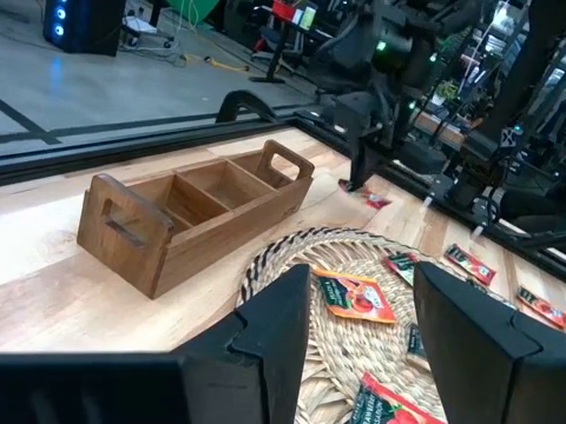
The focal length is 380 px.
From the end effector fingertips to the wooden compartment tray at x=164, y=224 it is 18.9 centimeters.
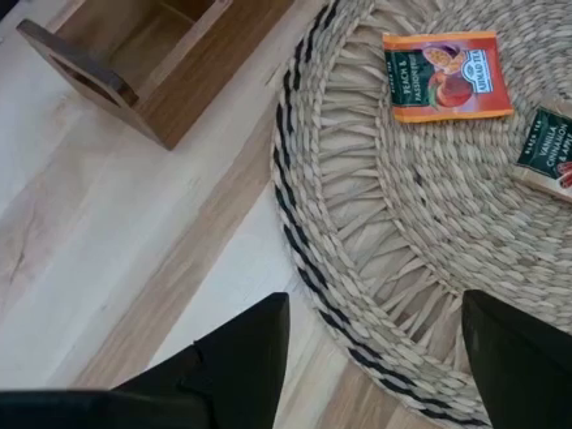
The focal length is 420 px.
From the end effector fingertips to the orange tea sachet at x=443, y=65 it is 21.1 centimeters.
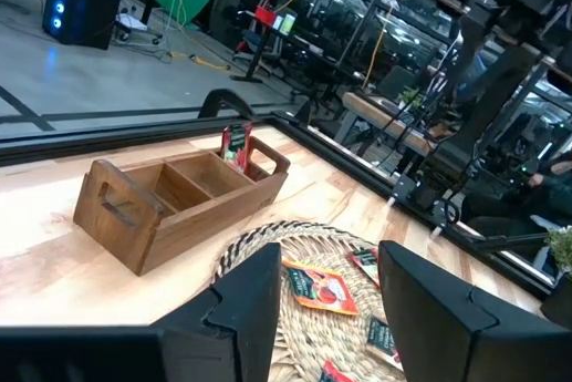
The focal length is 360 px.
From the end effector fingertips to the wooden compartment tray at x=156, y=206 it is 19.0 centimeters.
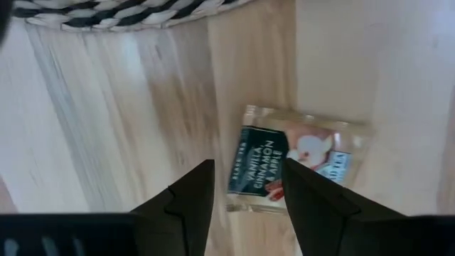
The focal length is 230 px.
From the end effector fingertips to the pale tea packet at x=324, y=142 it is 5.4 centimeters.
